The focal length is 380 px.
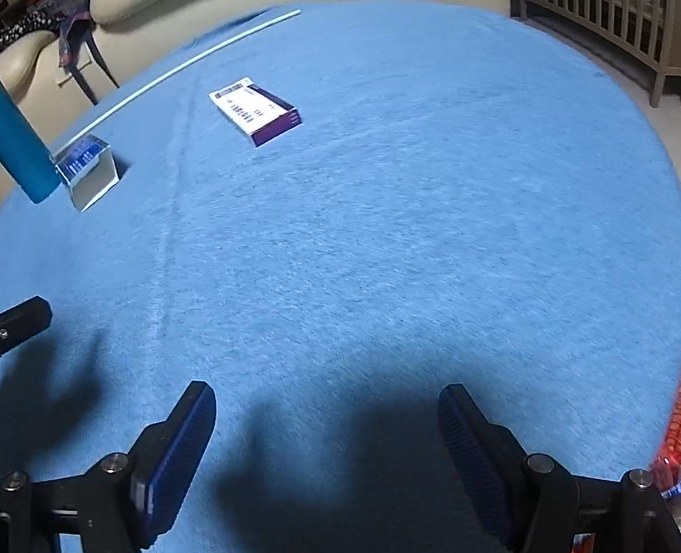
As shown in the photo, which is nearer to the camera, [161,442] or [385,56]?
[161,442]

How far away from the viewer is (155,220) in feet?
0.864

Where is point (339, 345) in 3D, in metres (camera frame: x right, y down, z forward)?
(0.000, 0.032, 0.171)

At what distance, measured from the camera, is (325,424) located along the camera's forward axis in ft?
0.493

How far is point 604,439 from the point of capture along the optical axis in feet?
0.380

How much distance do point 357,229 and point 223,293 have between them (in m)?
0.083

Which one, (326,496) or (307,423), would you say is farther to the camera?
(307,423)

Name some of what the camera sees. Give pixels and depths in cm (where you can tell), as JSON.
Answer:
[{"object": "blue-and-white carton", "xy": [89, 168], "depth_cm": 29.3}, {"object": "tall teal bottle", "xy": [3, 137]}, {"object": "flat white-and-purple box", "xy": [257, 113], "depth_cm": 29.0}, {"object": "round blue table", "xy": [377, 233], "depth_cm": 20.4}]

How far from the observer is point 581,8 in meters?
1.304

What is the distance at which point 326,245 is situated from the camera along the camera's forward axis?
0.682ft

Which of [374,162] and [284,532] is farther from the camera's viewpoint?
[374,162]

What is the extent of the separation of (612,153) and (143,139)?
0.454 metres

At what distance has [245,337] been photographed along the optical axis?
0.603 ft

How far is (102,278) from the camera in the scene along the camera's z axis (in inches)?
9.45

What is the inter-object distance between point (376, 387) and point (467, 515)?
0.067m

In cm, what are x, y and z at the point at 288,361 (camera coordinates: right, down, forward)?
(-2.4, 3.9, 17.2)

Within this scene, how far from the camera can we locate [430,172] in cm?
22.4

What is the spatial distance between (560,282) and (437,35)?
13.82 inches
